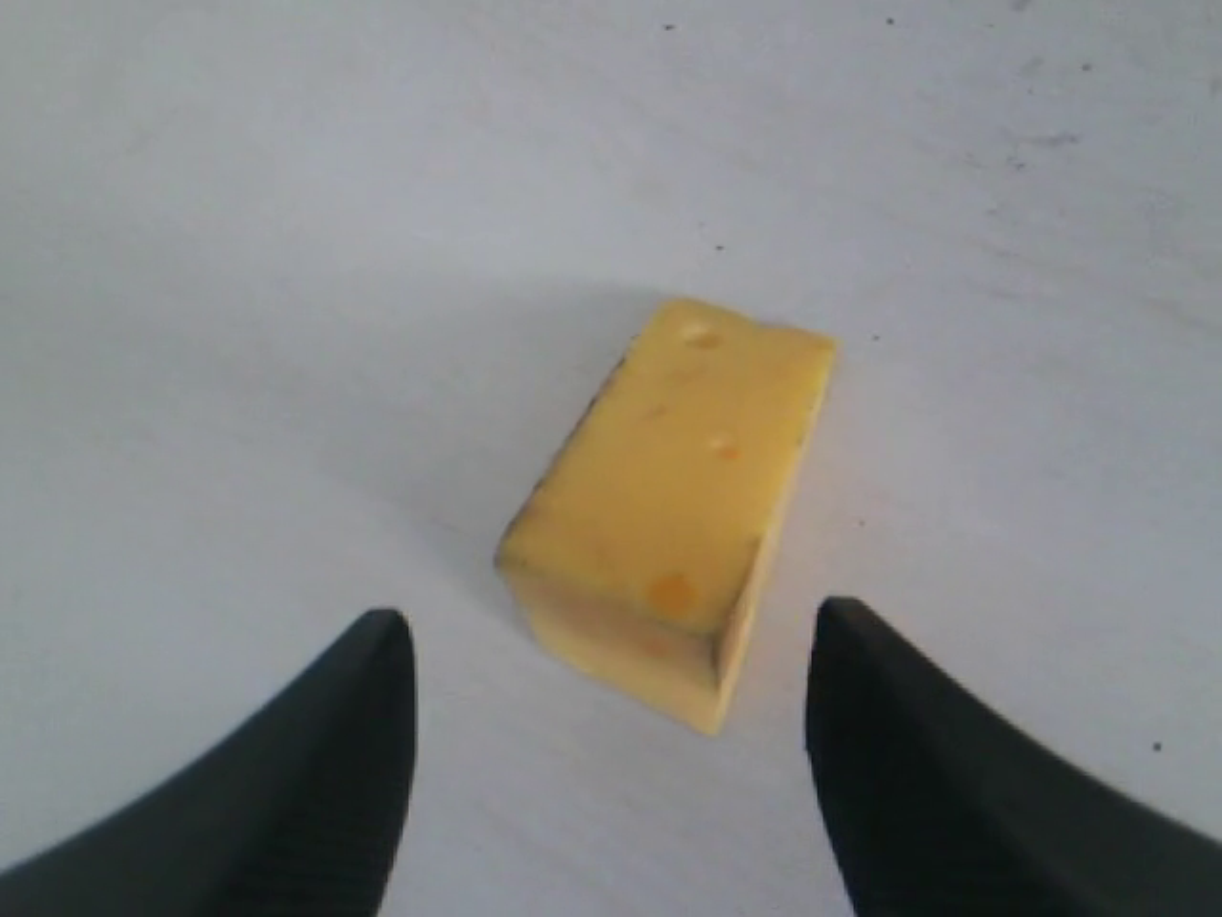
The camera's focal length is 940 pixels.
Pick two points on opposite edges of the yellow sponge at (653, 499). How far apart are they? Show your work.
Physical size ≈ 6.6 cm
Edge pixels: (598, 679), (714, 305)
Size in the image = √((714 - 598)² + (679 - 305)²) = 392 px
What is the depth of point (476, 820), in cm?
16.5
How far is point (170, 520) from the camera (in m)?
0.194
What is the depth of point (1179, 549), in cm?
14.6
